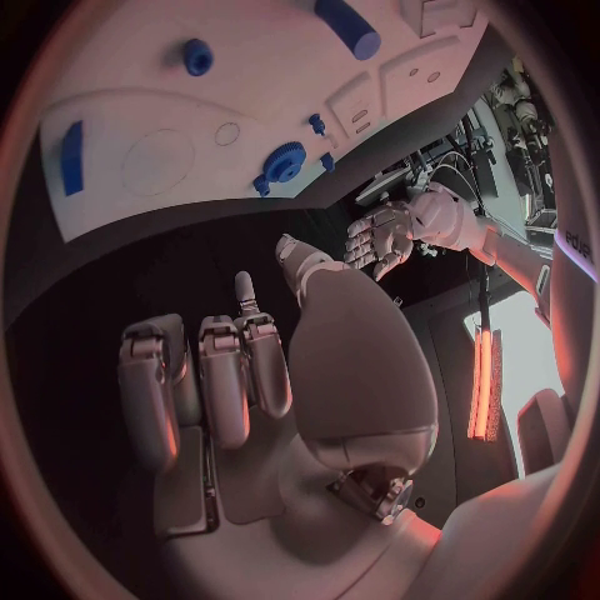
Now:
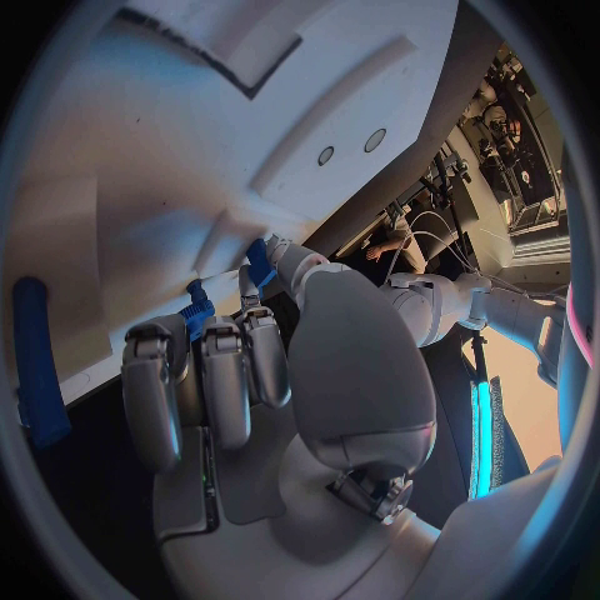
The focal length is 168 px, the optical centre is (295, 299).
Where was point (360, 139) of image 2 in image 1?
[427, 72]
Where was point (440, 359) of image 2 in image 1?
[443, 325]
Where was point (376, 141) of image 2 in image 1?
[433, 78]
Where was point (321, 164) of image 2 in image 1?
[409, 76]
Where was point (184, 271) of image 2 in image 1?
[324, 97]
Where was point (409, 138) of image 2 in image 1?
[449, 86]
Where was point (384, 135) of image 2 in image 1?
[438, 76]
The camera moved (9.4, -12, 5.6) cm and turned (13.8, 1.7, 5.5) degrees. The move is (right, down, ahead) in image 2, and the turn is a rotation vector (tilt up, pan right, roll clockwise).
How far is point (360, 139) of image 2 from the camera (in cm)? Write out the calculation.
In image 1: (427, 72)
Lens distortion: too large to triangulate
Depth ≈ 9.2 cm
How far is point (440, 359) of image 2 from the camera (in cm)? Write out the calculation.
In image 1: (443, 325)
Lens distortion: too large to triangulate
Depth ≈ 172.5 cm
